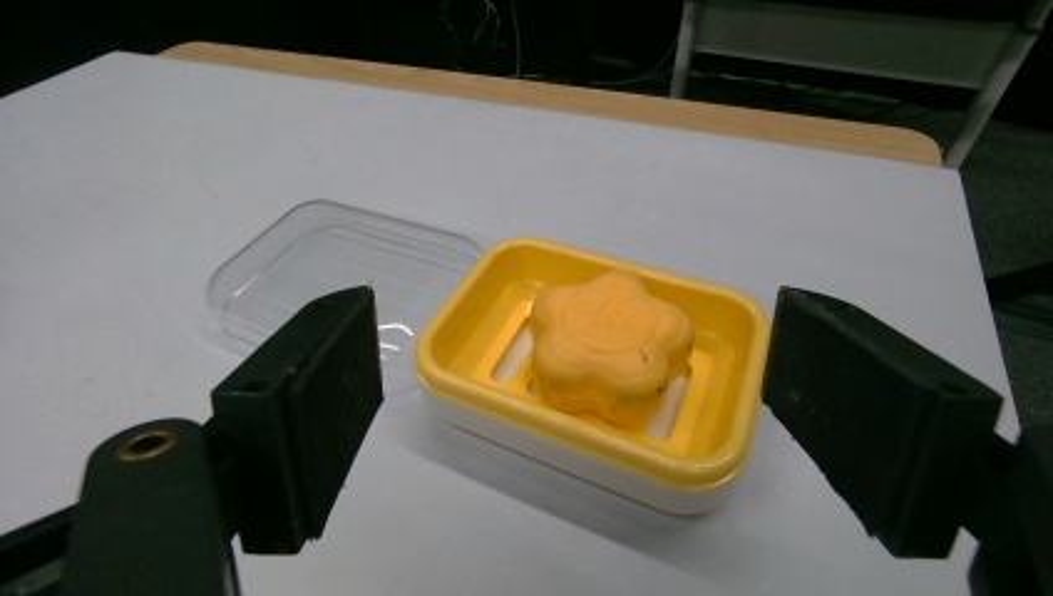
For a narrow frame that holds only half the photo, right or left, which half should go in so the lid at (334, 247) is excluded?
Right.
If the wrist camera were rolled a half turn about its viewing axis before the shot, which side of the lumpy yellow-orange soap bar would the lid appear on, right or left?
Right.
